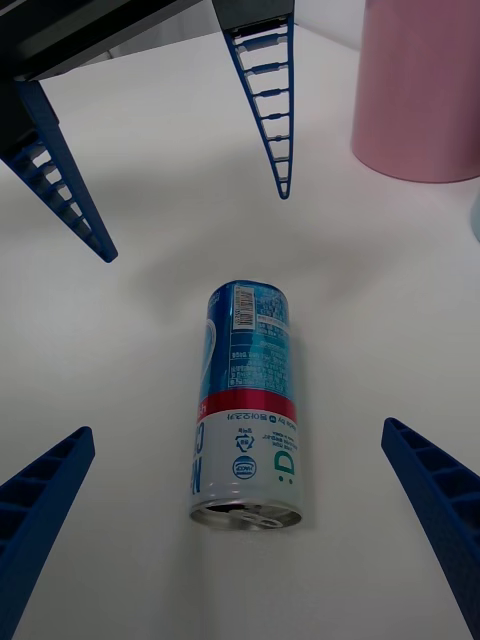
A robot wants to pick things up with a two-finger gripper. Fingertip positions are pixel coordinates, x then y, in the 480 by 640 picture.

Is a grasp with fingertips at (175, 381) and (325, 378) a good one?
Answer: Yes

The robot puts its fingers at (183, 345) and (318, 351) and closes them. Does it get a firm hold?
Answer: Yes

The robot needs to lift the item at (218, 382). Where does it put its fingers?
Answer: [[184, 399], [313, 396]]

